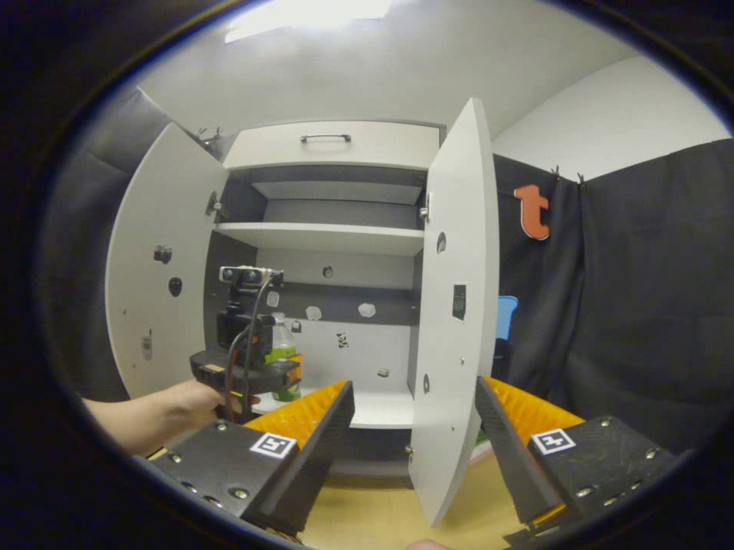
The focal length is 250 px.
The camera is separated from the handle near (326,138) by 49.0 centimeters.
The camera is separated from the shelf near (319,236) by 53.4 centimeters.
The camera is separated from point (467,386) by 19.7 centimeters.
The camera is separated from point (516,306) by 83.1 centimeters.
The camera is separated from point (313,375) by 73.6 centimeters.
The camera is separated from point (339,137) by 48.3 centimeters.
